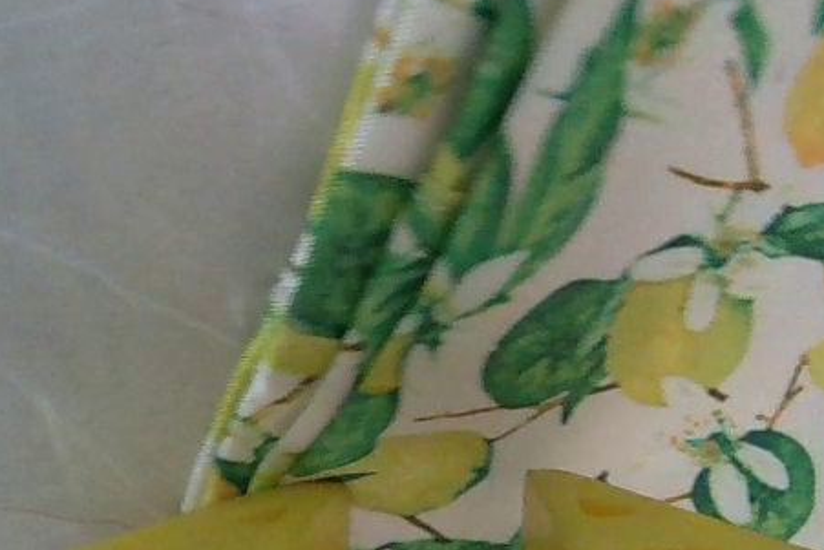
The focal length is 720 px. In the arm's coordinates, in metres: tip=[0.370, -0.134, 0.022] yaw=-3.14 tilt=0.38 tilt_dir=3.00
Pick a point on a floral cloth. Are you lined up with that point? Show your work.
Floral cloth: pixel (660, 229)
Going straight down, the gripper lands at: (426, 507)
Offset right in the image ~ 0.026 m
Offset up in the image ~ 0.038 m
Image right, in the arm's axes = (cos(yaw), sin(yaw)) = (cos(-3.14), sin(-3.14)) = (-1.000, -0.002)
Image up, in the arm's axes = (-sin(yaw), cos(yaw)) = (0.002, -1.000)
Move = offset right * image right + offset up * image up = 0.026 * (-1.000, -0.002) + 0.038 * (0.002, -1.000) = (-0.026, -0.038) m
New position = tip + move = (0.370, -0.134) + (-0.026, -0.038) = (0.344, -0.172) m
Length of the move = sqrt((-0.026)**2 + (-0.038)**2) = 0.046 m
Lined up (within 0.02 m)? 0.046 >= 0.02, so no
